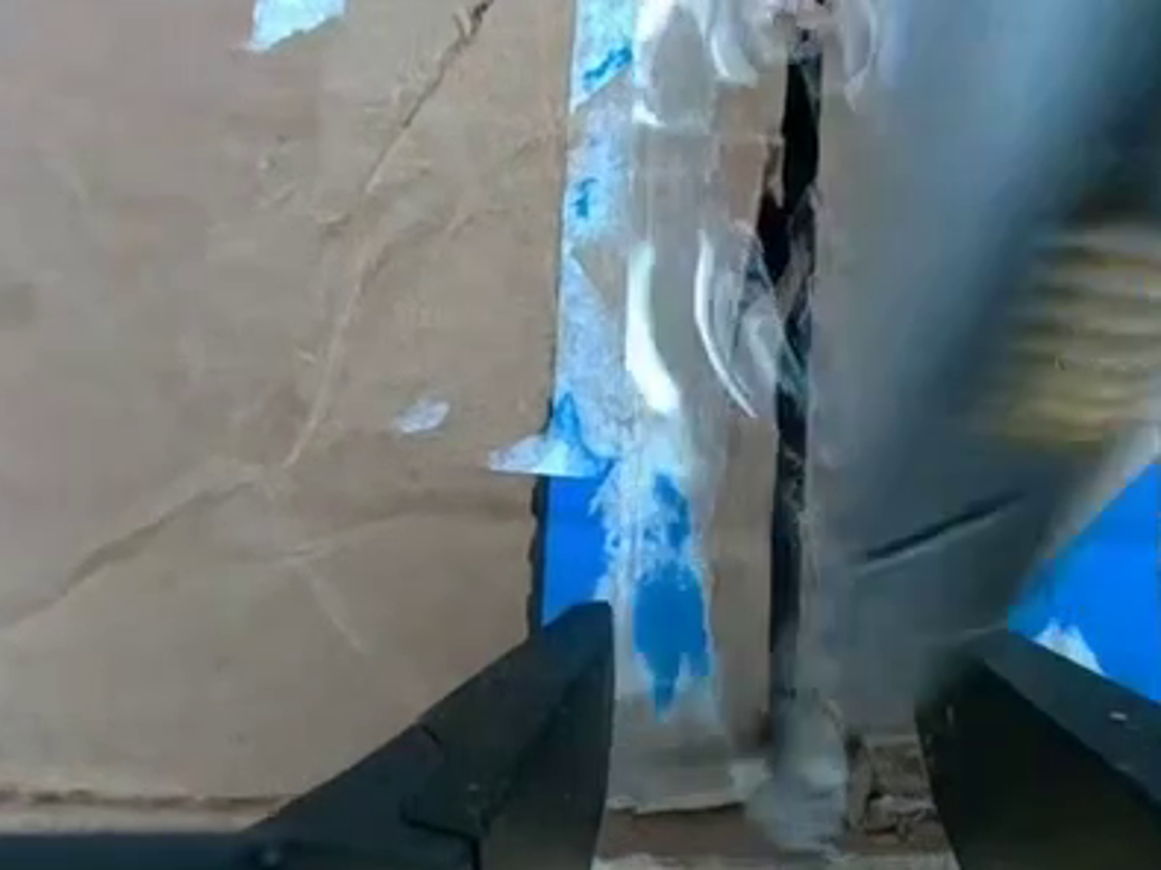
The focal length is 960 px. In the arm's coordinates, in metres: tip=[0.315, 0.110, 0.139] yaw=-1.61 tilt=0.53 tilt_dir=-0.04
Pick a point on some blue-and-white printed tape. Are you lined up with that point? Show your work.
Blue-and-white printed tape: pixel (653, 583)
Going straight down, the gripper lands at: (774, 651)
Gap right in the picture ~ -0.014 m
Gap up in the picture ~ 0.007 m
Picture right, in the arm's axes = (cos(yaw), sin(yaw)) = (cos(-1.61), sin(-1.61)) = (-0.039, -0.999)
Picture up, in the arm's axes = (-sin(yaw), cos(yaw)) = (0.999, -0.039)
Move = gap right * picture right + gap up * picture up = -0.014 * (-0.039, -0.999) + 0.007 * (0.999, -0.039) = (0.008, 0.014) m
Target = tip + move = (0.315, 0.110) + (0.008, 0.014) = (0.323, 0.124) m
Length of the move = sqrt(0.008**2 + 0.014**2) = 0.016 m
Lined up (within 0.02 m)? 0.016 < 0.02, so yes
